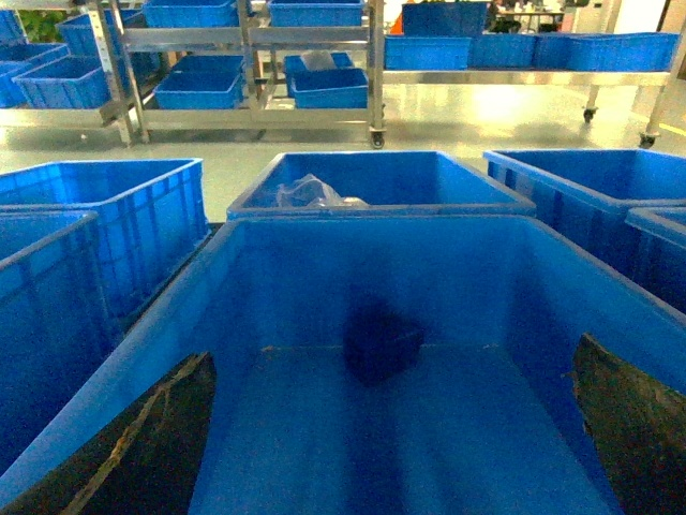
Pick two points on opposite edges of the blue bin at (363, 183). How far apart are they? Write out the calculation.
Physical size ≈ 33.9 cm
Endpoints: (251, 185), (496, 182)
Size in pixels = √((496 − 251)² + (185 − 182)²) = 245 px
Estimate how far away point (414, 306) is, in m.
0.487
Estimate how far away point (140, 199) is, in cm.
62.4
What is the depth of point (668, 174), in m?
0.826
